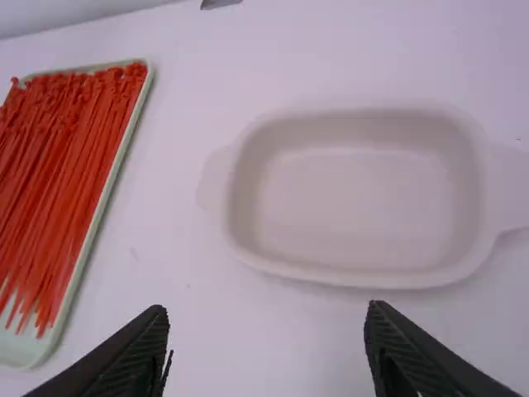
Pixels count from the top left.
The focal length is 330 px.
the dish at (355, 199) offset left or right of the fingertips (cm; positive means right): 7.4
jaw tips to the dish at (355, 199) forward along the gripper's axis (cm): 17.7
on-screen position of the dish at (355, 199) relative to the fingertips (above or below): above
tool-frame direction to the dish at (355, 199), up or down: down
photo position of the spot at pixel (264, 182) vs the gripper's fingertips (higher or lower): higher
